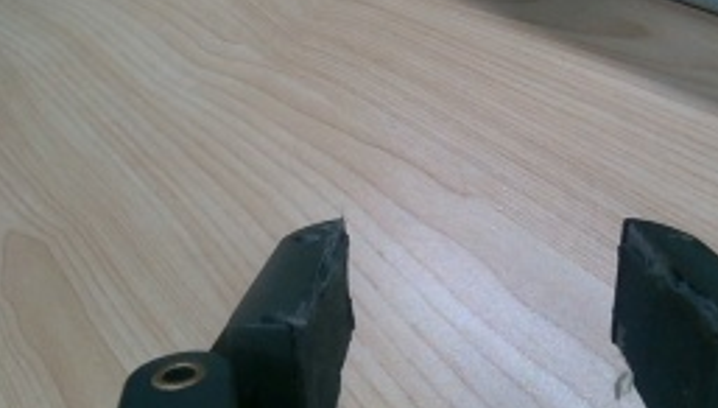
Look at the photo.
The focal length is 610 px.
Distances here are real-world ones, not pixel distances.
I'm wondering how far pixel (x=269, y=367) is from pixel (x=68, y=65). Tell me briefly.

Straight line: 31.8 centimetres.

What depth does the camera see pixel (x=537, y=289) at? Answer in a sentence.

It's roughly 17.1 centimetres from the lens.

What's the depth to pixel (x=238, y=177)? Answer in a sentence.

It's about 24.4 centimetres away.

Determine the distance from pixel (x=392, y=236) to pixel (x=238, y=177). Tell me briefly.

Around 7.4 centimetres.

